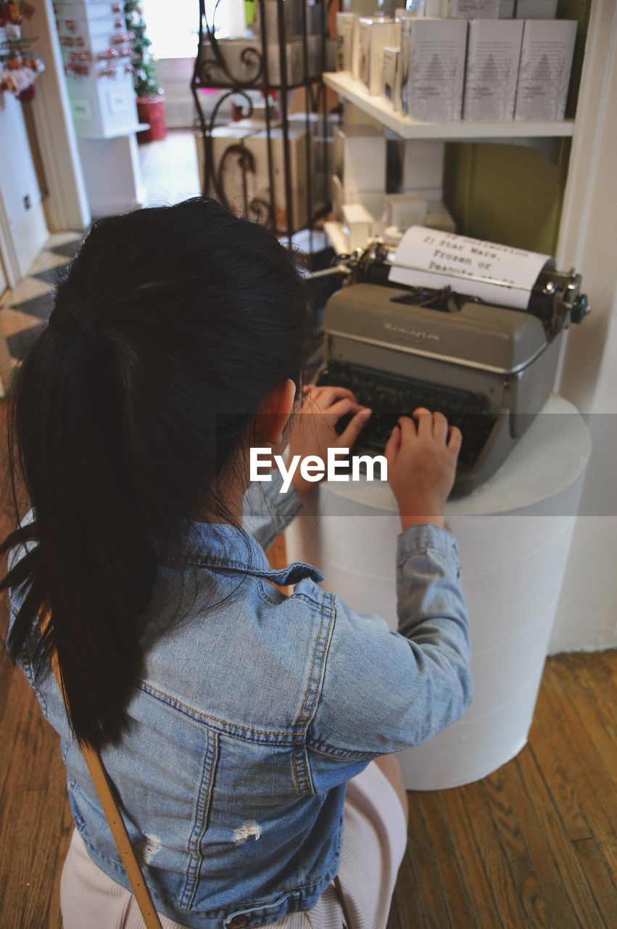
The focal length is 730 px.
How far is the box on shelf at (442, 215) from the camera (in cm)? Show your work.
Edge pixels: (440, 200), (440, 231)
True span ~ 6.6 cm
Span in the image = 231 - 200 = 31 px
Depth = focal length * true span / span in the image = 730 * 6.6 / 31 = 155.4 cm
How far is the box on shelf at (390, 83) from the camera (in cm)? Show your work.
Edge pixels: (394, 47), (394, 109)
True span ~ 11.4 cm
Span in the image = 109 - 47 = 62 px
Depth = focal length * true span / span in the image = 730 * 11.4 / 62 = 134.2 cm
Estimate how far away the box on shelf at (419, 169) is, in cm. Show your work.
Edge pixels: (422, 140), (422, 191)
True span ~ 12.3 cm
Span in the image = 191 - 140 = 51 px
Depth = focal length * true span / span in the image = 730 * 12.3 / 51 = 176.1 cm
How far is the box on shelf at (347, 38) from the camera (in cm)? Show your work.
Edge pixels: (346, 12), (342, 70)
True span ~ 15.4 cm
Span in the image = sqrt((346 - 342)**2 + (70 - 12)**2) = 58 px
Depth = focal length * true span / span in the image = 730 * 15.4 / 58 = 193.8 cm
